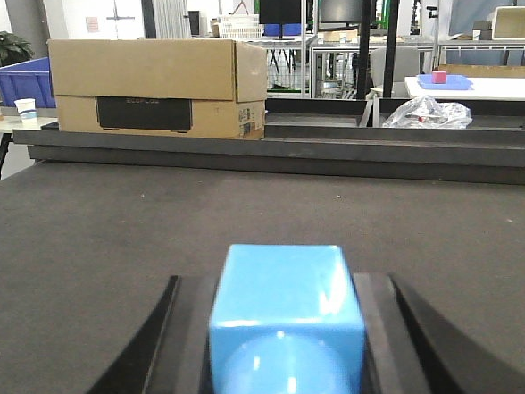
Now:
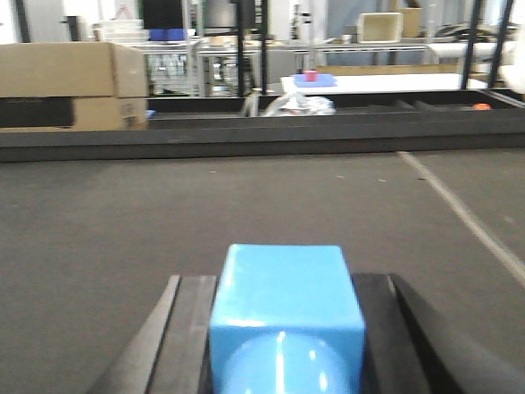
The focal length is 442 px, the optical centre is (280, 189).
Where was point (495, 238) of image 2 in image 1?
out of view
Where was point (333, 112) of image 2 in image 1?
[471, 122]
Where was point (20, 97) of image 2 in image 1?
[140, 98]
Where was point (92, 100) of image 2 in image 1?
[211, 104]
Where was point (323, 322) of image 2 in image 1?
moved
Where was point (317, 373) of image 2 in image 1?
moved
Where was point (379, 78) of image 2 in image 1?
[524, 82]
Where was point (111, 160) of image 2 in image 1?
[225, 170]
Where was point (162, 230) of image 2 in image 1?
hidden
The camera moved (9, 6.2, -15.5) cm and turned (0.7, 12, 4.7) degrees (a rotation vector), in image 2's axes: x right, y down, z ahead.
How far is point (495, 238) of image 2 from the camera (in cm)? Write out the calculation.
Match in image 1: out of view, so can't triangulate
Depth by eye ≈ 73.7 cm
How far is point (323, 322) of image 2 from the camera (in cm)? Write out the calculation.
Match in image 1: it moved, so can't triangulate
Depth by eye ≈ 8.8 cm
